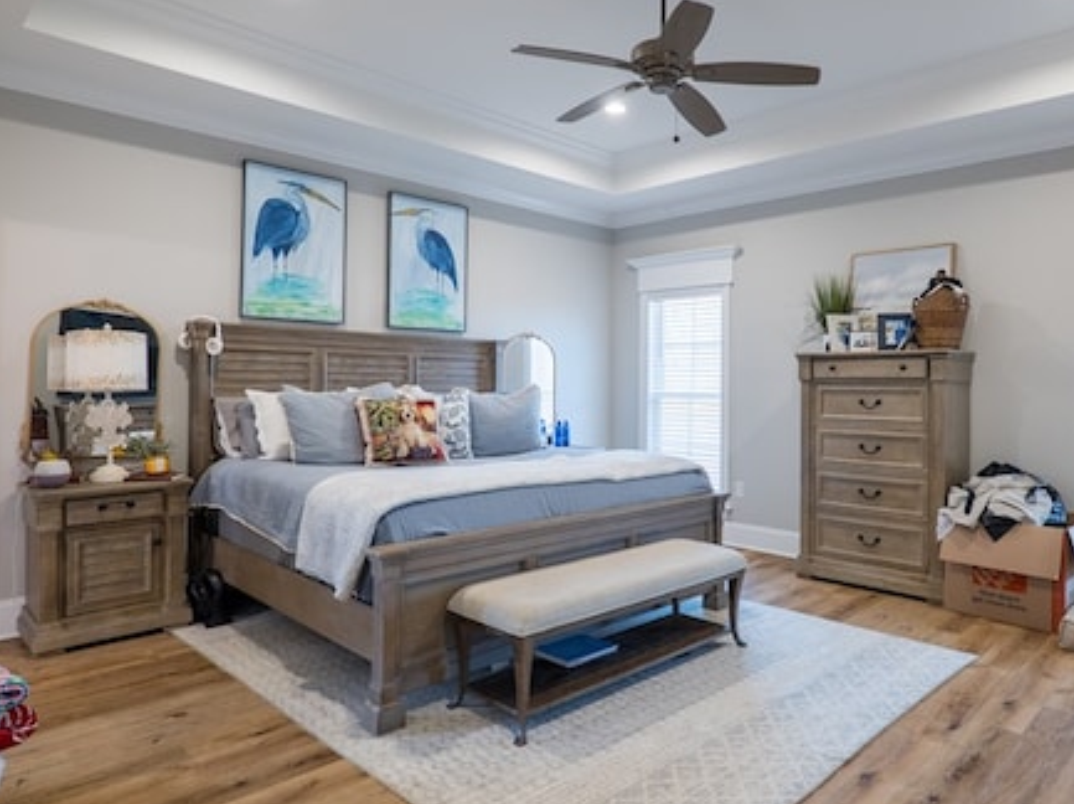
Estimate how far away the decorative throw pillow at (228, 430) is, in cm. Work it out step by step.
Opposite edges: (228, 396), (227, 457)
Actual size: about 32.8 cm
Apparent size = sqrt((228 - 227)^2 + (457 - 396)^2) = 61 px
Focal length: about 750 px
Distance from the camera = focal length * actual size / apparent size = 750 * 32.8 / 61 = 403.3 cm
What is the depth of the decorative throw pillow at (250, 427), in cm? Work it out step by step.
Opposite edges: (244, 395), (252, 459)
Actual size: about 34.4 cm
Apparent size = sqrt((252 - 244)^2 + (459 - 395)^2) = 64 px
Distance from the camera = focal length * actual size / apparent size = 750 * 34.4 / 64 = 403.1 cm
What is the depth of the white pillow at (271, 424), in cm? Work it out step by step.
Opposite edges: (262, 390), (279, 460)
Actual size: about 37.7 cm
Apparent size = sqrt((279 - 262)^2 + (460 - 390)^2) = 72 px
Distance from the camera = focal length * actual size / apparent size = 750 * 37.7 / 72 = 392.7 cm
